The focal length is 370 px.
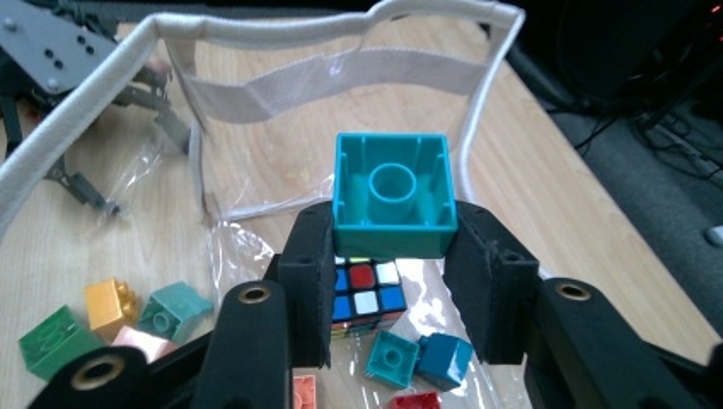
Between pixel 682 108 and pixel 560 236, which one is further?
pixel 682 108

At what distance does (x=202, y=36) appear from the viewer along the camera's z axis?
0.461 feet

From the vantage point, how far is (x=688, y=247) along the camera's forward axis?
1244mm

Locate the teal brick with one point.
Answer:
[393, 195]

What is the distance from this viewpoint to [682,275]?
46.46 inches

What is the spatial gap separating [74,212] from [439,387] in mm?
326

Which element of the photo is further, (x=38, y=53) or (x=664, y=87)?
(x=664, y=87)

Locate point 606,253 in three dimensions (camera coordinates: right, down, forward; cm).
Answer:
(25.0, 4.9, 37.6)

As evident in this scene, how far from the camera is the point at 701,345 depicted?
339 millimetres

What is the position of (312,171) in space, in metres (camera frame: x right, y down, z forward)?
(-0.048, -0.033, 0.369)

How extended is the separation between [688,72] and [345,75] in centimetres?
187.0

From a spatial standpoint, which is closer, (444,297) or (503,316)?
(503,316)

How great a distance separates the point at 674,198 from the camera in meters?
1.361

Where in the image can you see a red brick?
(418,401)

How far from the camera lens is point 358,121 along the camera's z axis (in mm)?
414

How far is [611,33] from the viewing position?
1294mm

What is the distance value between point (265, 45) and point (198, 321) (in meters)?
0.212

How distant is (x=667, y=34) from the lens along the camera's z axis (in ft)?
4.255

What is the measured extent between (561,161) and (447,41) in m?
0.233
